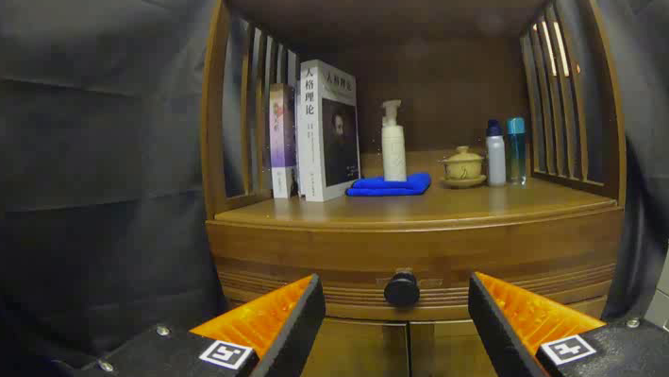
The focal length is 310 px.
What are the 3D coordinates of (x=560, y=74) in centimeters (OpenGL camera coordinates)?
(35.7, 20.2, -36.4)

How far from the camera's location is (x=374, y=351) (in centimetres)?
36.8

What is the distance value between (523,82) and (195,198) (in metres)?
1.032

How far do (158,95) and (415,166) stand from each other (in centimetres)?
84.2

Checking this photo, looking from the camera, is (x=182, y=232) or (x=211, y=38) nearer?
(x=211, y=38)

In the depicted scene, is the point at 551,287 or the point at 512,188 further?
the point at 512,188

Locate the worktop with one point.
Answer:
[440, 204]

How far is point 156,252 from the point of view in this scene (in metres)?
0.839

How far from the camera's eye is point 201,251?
98.0cm

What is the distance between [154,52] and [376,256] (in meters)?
1.021

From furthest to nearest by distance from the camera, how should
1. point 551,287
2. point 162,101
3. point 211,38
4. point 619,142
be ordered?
point 162,101 > point 211,38 > point 551,287 > point 619,142

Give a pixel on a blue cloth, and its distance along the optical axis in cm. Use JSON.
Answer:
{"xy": [385, 188], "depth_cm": 53.6}

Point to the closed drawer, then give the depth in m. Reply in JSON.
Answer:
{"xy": [416, 259], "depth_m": 0.329}

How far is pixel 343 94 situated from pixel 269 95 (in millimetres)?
146

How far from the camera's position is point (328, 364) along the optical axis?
397mm

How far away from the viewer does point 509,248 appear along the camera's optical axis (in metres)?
0.296

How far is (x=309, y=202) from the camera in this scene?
51.1 centimetres

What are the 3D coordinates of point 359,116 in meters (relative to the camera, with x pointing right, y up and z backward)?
(0.056, 0.187, -0.688)

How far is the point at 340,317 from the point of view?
0.379 meters

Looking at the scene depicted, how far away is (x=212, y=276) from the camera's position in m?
1.007
